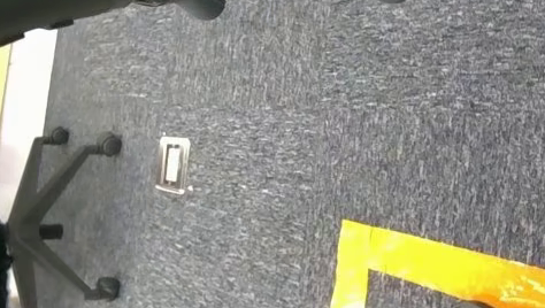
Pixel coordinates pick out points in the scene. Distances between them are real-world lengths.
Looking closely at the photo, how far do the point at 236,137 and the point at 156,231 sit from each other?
0.223 meters

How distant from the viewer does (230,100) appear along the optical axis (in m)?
0.692

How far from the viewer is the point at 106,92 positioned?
0.901 m

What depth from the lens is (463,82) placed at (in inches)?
18.84

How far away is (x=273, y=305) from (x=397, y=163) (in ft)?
0.797

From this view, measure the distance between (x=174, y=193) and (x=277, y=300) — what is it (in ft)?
0.800

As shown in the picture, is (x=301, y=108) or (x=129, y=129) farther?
(x=129, y=129)

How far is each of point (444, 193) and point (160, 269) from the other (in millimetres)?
470

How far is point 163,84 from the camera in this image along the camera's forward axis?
0.793 m

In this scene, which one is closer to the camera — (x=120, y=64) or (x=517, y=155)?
(x=517, y=155)

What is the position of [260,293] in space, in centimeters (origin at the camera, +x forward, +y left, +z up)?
(63.9, 1.5, -17.8)

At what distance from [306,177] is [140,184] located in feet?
1.110

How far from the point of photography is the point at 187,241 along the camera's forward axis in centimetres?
73.6

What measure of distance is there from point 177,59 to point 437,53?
1.375ft

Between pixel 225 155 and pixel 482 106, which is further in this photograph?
pixel 225 155

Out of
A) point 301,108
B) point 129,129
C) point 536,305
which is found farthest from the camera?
point 129,129

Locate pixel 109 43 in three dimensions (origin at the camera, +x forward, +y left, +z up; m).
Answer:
(0.906, 0.294, 0.201)

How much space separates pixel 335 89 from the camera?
0.577 metres

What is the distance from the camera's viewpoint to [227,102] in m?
0.696

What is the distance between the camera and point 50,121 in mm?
1042

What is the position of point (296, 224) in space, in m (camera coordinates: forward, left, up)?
(0.605, -0.029, -0.085)

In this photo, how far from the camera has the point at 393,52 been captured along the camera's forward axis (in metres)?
0.530

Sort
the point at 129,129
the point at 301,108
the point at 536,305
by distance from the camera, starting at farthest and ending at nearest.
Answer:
1. the point at 129,129
2. the point at 301,108
3. the point at 536,305
